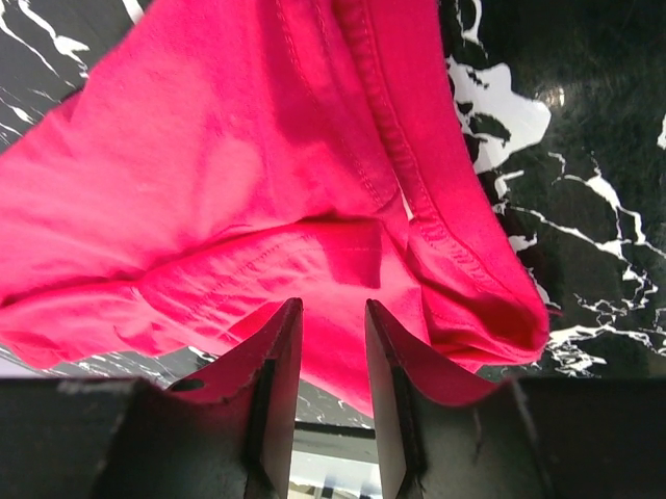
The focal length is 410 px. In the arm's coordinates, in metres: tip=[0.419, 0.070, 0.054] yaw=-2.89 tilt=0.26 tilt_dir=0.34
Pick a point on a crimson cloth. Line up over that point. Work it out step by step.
Crimson cloth: at (230, 165)
Where the gripper would land: (342, 274)
Gap right in the image: about -0.050 m
Gap up in the image: about 0.028 m
Image right, in the arm's axes = (cos(yaw), sin(yaw)) = (cos(-2.89), sin(-2.89)) = (-0.969, -0.249)
Image up, in the arm's axes = (-sin(yaw), cos(yaw)) = (0.249, -0.969)
Move = gap right * image right + gap up * image up = -0.050 * (-0.969, -0.249) + 0.028 * (0.249, -0.969) = (0.055, -0.015) m
Goal = tip + move = (0.419, 0.070) + (0.055, -0.015) = (0.474, 0.055) m
Distance to move = sqrt(0.055^2 + (-0.015)^2) = 0.057 m
Lined up to begin with (within 0.02 m)? 0.057 >= 0.02, so no
